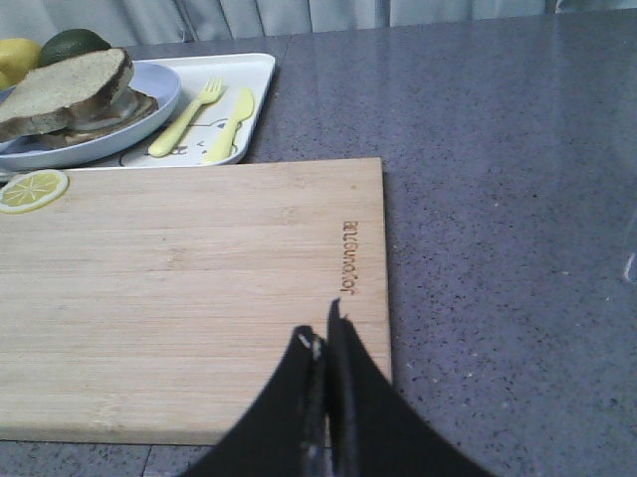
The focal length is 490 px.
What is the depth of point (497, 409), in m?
0.251
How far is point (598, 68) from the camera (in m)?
0.540
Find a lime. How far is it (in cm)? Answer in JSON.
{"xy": [74, 42], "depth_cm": 59.2}
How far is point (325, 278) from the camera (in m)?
0.309
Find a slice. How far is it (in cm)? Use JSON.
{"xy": [30, 191], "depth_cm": 41.5}
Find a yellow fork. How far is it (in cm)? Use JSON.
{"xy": [162, 146], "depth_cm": 47.8}
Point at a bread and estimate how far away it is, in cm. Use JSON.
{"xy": [65, 93], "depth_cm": 46.4}
